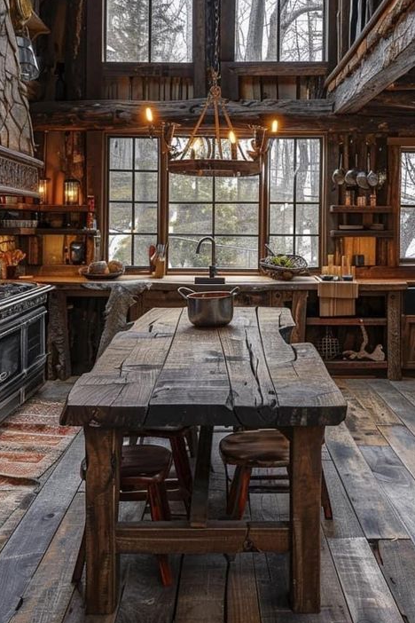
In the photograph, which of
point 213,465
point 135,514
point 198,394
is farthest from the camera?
point 213,465

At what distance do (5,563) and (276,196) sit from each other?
4.73 metres

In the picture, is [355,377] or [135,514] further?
[355,377]

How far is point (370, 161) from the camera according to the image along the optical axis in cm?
644

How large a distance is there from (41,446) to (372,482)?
224 centimetres

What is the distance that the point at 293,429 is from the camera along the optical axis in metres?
2.44

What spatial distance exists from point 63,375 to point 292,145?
11.2 ft

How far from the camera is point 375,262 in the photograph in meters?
6.60

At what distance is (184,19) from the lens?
254 inches

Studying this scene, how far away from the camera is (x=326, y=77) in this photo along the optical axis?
6.31m

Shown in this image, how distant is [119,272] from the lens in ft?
20.5

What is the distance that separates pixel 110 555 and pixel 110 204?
470 centimetres

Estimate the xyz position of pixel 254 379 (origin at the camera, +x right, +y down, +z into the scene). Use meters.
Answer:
(0.20, 0.28, 2.59)

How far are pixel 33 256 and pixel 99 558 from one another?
4652 millimetres

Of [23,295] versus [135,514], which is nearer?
[135,514]

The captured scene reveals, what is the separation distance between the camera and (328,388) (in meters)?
2.52

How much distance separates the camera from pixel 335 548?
9.72 feet

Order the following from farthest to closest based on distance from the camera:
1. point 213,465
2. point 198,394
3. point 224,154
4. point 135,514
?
point 224,154
point 213,465
point 135,514
point 198,394

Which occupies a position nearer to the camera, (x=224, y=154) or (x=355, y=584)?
(x=355, y=584)

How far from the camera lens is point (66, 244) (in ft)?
21.6

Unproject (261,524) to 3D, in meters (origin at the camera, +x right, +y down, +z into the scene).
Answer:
(0.22, 0.83, 2.52)

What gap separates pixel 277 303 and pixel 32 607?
3999mm

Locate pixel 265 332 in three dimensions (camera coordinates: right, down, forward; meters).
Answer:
(0.35, 0.12, 3.64)
